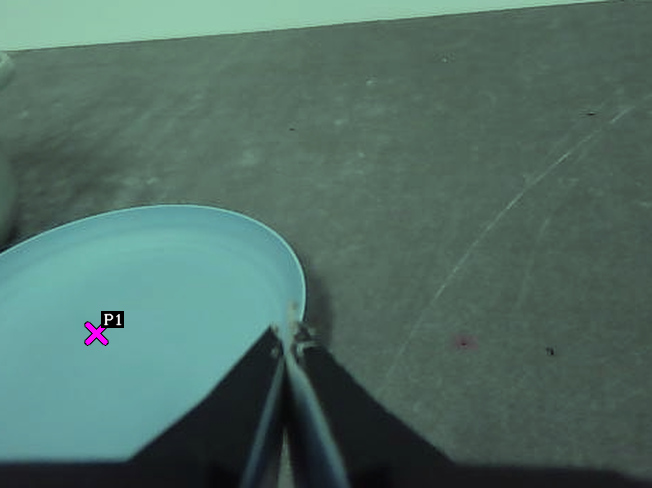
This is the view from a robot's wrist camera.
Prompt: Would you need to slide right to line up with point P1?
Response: Nope.

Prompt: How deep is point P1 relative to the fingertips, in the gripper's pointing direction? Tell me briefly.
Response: 16.7 centimetres more.

